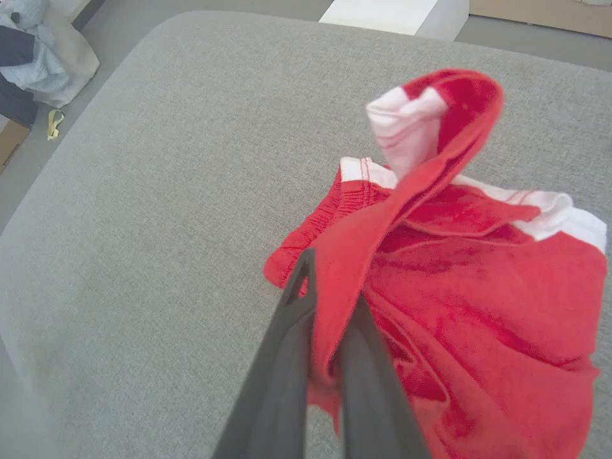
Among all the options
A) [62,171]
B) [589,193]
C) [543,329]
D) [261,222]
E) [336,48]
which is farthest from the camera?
[62,171]

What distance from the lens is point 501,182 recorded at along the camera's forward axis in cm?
20.1

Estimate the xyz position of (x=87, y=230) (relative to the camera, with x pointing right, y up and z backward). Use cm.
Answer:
(-22.8, -0.1, -33.4)

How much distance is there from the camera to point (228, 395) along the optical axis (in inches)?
8.36

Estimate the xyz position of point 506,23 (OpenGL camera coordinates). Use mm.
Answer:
(432, 443, -655)

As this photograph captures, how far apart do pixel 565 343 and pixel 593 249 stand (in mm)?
47

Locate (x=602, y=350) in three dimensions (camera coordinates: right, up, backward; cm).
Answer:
(15.0, -6.1, -15.2)

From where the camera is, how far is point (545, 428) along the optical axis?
0.390ft

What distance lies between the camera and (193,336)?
9.34 inches

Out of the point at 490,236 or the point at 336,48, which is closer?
the point at 490,236

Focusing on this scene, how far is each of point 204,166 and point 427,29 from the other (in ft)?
1.75

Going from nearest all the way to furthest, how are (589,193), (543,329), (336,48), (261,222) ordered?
(543,329) → (589,193) → (261,222) → (336,48)

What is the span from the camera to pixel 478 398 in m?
0.11

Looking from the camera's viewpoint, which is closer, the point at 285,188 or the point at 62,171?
the point at 285,188

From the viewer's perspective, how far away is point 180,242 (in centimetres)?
27.3

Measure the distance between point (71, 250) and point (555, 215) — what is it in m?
0.41

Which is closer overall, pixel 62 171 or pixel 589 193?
pixel 589 193

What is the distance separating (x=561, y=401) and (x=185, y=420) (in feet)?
0.72

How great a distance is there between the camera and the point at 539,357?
12.7cm

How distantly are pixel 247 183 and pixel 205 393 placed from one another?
16.2 centimetres

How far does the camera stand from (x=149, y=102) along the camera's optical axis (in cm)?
37.7

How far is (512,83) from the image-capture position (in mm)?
229

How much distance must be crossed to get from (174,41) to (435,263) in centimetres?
45.3
